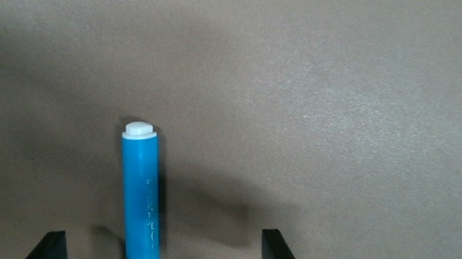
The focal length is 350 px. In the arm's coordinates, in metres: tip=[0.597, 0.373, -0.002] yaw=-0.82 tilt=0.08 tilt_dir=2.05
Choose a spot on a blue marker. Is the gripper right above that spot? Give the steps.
Blue marker: pixel (142, 219)
Spot straight below the gripper: (164, 237)
Offset right in the image ~ -0.006 m
Offset up in the image ~ 0.019 m
Image right, in the arm's axes = (cos(yaw), sin(yaw)) = (cos(-0.82), sin(-0.82)) = (0.682, -0.731)
Image up, in the arm's axes = (-sin(yaw), cos(yaw)) = (0.731, 0.682)
Move = offset right * image right + offset up * image up = -0.006 * (0.682, -0.731) + 0.019 * (0.731, 0.682) = (0.010, 0.017) m
New position = tip + move = (0.597, 0.373) + (0.010, 0.017) = (0.607, 0.390) m
Length of the move = sqrt(0.010**2 + 0.017**2) = 0.01972 m
Lined up (within 0.02 m)? 0.01972 < 0.02, so yes
